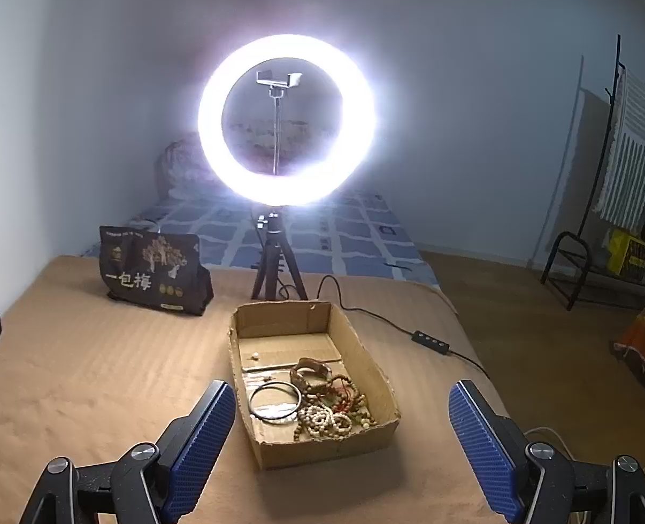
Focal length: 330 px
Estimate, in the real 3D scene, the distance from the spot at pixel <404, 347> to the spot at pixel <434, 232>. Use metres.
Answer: It's about 1.470 metres.
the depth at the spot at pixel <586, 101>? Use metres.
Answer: Looks like 1.441 metres.
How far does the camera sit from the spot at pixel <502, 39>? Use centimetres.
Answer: I'd say 135.7 centimetres.
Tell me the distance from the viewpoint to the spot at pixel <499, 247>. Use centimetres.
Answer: 190.7 centimetres or so.
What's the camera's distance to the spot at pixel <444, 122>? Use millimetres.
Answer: Maybe 1610 millimetres.
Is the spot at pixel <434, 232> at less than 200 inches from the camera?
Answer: Yes.
